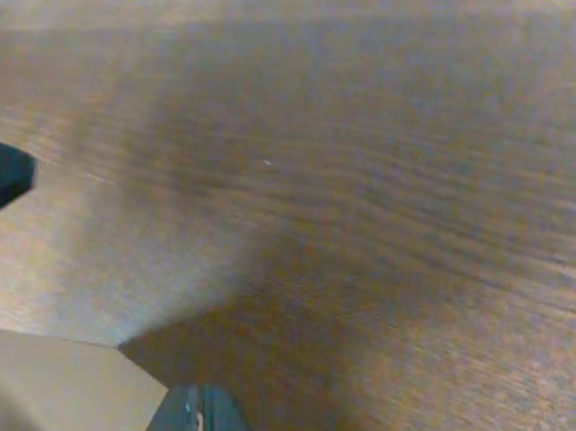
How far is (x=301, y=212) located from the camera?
0.273m

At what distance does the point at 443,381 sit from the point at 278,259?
8.7cm

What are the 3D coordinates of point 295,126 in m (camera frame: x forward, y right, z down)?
(0.288, 0.003, -0.042)

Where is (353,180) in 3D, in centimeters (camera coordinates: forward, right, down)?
(26.2, 2.6, -1.5)

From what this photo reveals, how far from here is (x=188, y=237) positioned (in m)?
0.310

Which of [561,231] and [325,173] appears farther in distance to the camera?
[325,173]

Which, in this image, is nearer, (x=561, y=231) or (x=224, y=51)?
(x=561, y=231)

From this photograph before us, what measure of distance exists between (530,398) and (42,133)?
1.162 feet

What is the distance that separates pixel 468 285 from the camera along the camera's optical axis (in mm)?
225

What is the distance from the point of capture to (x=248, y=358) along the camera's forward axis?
27.0 centimetres

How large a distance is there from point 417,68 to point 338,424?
14.6 centimetres

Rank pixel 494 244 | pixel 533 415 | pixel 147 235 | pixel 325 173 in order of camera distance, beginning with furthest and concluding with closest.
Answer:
pixel 147 235
pixel 325 173
pixel 494 244
pixel 533 415

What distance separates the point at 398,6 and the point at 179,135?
134mm

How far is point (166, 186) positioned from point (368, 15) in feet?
0.448

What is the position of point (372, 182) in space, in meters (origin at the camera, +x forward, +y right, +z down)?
(0.257, 0.034, -0.014)

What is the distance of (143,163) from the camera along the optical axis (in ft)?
1.138

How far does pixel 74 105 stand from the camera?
16.04 inches

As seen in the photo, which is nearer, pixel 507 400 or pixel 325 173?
pixel 507 400

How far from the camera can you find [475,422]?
212 mm

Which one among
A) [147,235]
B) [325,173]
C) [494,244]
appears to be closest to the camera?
[494,244]

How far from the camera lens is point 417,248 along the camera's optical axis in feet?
0.784

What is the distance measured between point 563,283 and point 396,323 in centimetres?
5.8

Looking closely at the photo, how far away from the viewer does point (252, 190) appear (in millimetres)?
294
